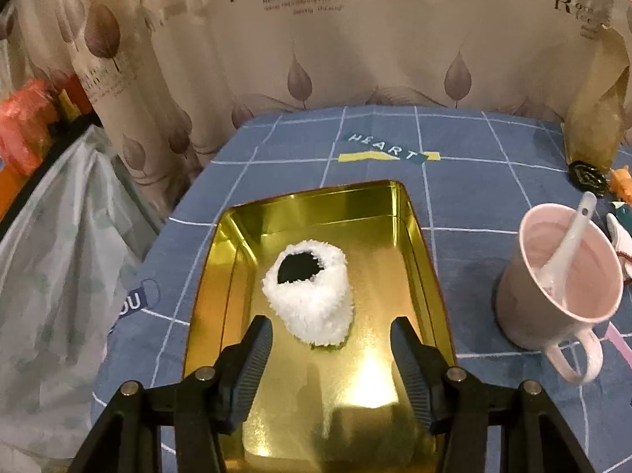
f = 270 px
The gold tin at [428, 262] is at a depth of 17.4 cm.
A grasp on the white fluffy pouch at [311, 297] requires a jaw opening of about 5.9 cm.
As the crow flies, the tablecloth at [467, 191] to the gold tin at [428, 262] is 15.4 cm.
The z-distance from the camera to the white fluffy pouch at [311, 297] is 18.0 cm.
